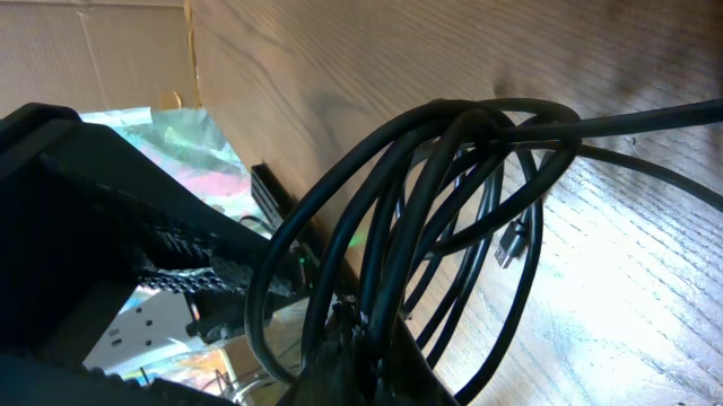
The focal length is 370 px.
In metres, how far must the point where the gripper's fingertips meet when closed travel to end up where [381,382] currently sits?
0.033

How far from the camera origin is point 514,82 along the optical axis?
0.209 metres

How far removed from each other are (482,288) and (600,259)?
0.089 metres

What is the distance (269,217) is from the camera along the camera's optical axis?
1.825 ft

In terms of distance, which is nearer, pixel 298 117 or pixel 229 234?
pixel 229 234

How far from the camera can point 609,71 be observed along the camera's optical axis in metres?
0.169

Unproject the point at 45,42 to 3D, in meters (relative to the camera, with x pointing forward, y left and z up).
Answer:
(0.636, 0.547, 0.279)

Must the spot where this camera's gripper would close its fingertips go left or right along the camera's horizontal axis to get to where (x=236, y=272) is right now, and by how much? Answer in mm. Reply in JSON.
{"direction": "left", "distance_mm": 38}

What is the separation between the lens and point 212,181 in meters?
1.009

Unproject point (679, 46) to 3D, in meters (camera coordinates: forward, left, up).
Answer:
(0.147, -0.130, 0.063)

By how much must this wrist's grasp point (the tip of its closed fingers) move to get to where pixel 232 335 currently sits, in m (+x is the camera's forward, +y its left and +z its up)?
(0.271, 0.126, -0.100)

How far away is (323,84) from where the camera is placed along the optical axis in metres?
0.377

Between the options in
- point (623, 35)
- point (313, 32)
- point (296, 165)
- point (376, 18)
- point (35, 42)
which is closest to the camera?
point (623, 35)

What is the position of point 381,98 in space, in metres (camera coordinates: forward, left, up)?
(0.308, -0.019, 0.086)

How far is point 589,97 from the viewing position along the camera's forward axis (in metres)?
0.179

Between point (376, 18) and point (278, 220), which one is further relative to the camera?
point (278, 220)

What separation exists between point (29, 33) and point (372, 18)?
66.9 centimetres

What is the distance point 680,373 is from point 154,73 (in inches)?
35.09

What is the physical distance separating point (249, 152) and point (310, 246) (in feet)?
0.833

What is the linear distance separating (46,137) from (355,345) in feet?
0.358

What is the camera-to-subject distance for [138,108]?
31.02 inches

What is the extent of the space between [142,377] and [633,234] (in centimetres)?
39.3

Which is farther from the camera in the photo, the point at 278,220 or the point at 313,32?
the point at 278,220

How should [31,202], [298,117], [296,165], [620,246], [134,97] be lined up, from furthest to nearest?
[134,97]
[296,165]
[298,117]
[620,246]
[31,202]

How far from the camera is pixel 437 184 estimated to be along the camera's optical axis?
0.085 metres

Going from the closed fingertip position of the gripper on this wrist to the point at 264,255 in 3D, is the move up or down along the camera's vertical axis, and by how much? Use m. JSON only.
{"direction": "up", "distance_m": 0.019}

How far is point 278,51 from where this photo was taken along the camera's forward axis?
1.447 ft
